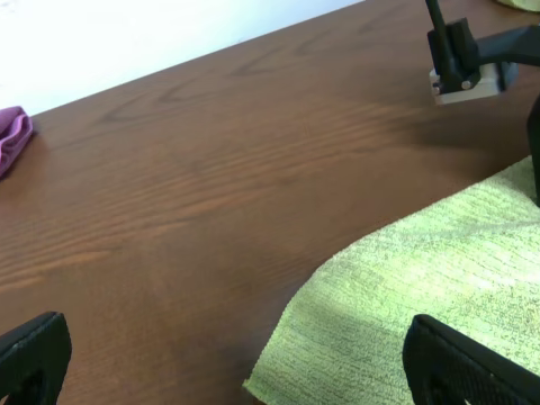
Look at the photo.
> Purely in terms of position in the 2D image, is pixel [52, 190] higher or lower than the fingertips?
Higher
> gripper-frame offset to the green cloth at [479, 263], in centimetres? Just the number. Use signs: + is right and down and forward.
(+16.1, +6.7, +12.4)
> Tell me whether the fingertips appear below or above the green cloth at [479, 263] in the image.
Below
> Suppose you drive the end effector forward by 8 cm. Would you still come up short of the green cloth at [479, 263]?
Yes
